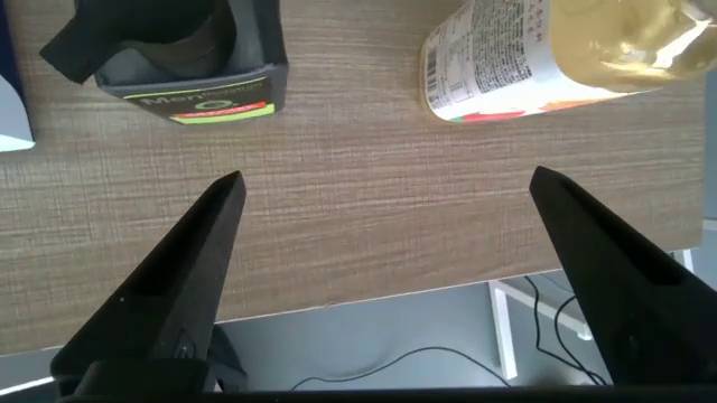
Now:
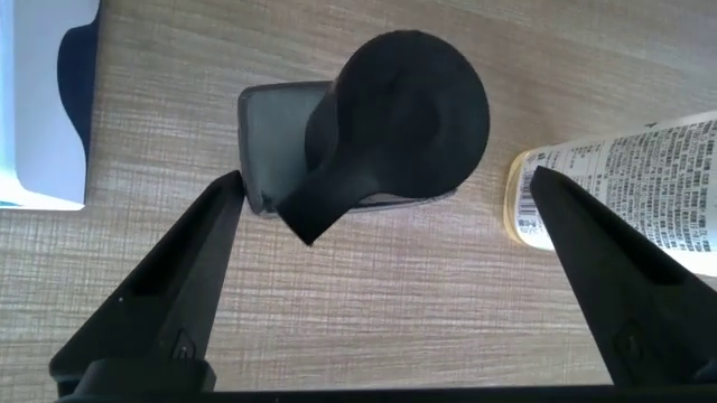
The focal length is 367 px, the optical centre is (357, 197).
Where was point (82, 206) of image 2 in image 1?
[32, 144]
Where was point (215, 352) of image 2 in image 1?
hidden
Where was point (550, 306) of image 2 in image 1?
[481, 176]
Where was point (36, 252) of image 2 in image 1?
[10, 188]
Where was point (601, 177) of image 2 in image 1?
[469, 34]
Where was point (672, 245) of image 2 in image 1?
[512, 79]
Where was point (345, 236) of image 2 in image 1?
[271, 138]
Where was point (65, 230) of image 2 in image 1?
[28, 167]
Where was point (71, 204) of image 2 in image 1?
[21, 142]
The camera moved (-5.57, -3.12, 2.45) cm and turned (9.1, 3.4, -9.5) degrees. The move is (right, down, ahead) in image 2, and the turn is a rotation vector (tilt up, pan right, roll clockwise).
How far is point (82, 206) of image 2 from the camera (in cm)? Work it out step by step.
In image 1: (32, 144)
Lens distortion: small
With the camera's turn undone = (32, 144) rotated by (-9.1, -3.4, 9.5) degrees = (8, 145)
Disparity in x = 8 - 82 = -74 px
Pixels from centre = 8 - 357 = -349 px
Depth = (focal length * move right - pixels from centre * move ahead) / disparity = (367 * (-5.57) - (-349) * 2.45) / (-74) = (-2044.19 - (-855.05)) / (-74) = -1189.14 / (-74) = 16.1 cm
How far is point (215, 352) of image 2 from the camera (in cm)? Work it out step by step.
In image 1: hidden, so can't triangulate
Estimated depth ≈ 18.0 cm
